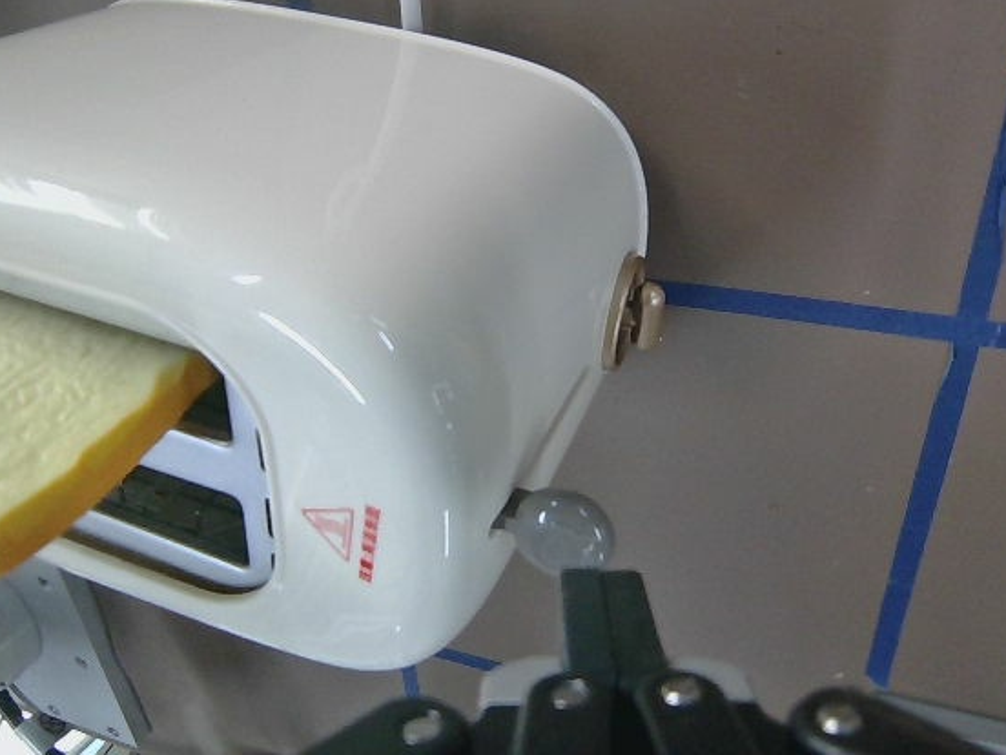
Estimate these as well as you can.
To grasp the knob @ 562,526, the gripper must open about 1.0 in.
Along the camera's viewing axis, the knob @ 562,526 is 7.6 in out.
